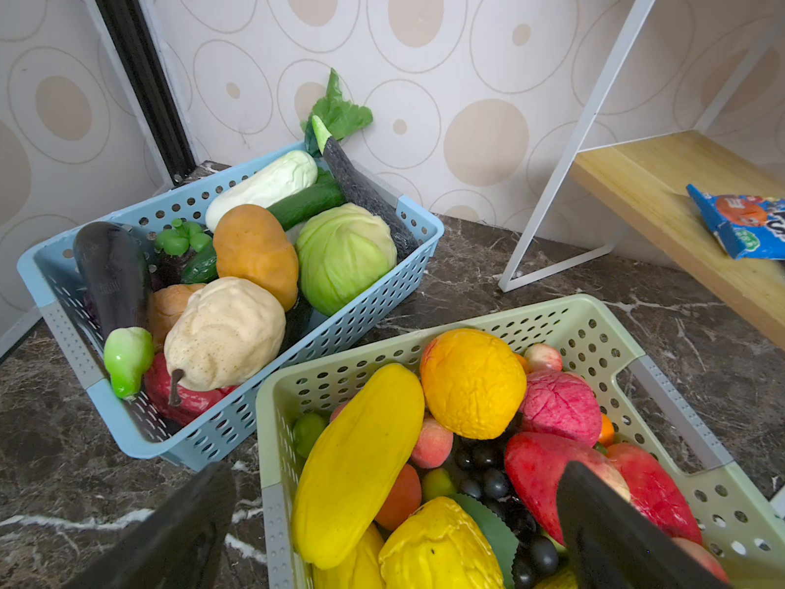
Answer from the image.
### Tell me how much farther the gripper must advance to line up with the blue basket at pixel (146, 436). Report lengths in centimeters. Roughly is fine.
8 cm

### vertical offset of the green basket at pixel (751, 541) from the tool axis in the gripper's own frame? Report lengths in centimeters. Roughly is fine.
Down: 14 cm

### I need the distance between the fingertips and the food at pixel (473, 377). Report lengths in centimeters. Roughly is fine.
13 cm

### Measure the gap from the fingertips to the light-green cabbage at pixel (346, 250). Report lengths in centimeters. Roughly is fine.
20 cm

